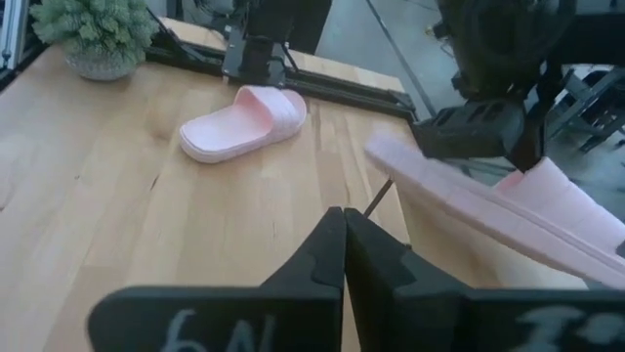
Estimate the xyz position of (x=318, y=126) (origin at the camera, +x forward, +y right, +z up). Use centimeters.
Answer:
(62.5, 1.5, 9.5)

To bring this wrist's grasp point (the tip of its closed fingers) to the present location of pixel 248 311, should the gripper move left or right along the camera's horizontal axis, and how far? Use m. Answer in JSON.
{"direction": "left", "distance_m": 0.017}

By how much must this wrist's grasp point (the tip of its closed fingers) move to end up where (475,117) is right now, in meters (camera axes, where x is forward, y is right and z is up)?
(0.085, 0.090, 0.054)

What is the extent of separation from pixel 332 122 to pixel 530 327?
62.7 cm

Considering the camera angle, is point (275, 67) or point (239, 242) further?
point (275, 67)

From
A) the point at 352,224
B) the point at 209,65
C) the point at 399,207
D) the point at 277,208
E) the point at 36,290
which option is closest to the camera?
the point at 352,224

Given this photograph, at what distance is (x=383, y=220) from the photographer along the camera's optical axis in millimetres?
510

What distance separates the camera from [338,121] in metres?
0.658

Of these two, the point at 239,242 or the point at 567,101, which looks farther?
the point at 567,101

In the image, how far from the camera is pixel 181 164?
1.511 ft

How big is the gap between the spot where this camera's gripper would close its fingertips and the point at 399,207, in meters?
0.456

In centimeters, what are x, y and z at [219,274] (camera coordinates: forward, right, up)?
(37.1, -10.8, -11.6)

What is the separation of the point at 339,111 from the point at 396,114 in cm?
15.2

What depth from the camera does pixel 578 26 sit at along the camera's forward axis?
19.1cm

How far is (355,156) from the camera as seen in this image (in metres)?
0.599

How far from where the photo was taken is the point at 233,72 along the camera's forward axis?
2.023 feet

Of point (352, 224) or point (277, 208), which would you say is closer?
point (352, 224)

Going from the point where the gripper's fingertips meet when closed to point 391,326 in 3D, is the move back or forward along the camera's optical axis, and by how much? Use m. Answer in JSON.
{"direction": "back", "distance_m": 0.048}

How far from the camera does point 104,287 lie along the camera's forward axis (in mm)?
324

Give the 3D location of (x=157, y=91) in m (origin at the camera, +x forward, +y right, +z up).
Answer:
(0.551, -0.267, 0.146)

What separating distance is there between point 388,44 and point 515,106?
3646 millimetres

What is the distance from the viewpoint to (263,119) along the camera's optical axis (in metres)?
0.525

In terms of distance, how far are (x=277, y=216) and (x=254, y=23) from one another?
344 mm

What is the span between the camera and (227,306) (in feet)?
0.113

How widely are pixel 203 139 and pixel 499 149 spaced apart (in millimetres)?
391

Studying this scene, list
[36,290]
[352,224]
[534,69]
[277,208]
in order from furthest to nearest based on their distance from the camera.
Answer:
[277,208]
[36,290]
[534,69]
[352,224]

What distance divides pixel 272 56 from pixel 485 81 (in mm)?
499
